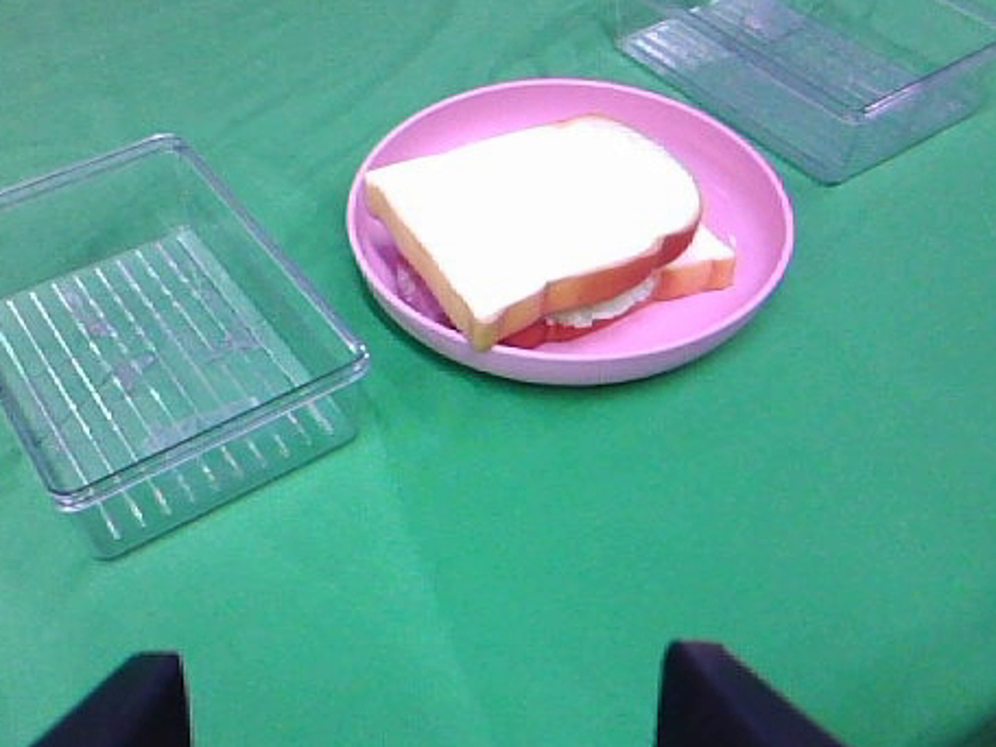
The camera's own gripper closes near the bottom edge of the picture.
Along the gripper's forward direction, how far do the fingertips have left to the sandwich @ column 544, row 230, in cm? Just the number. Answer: 38.2
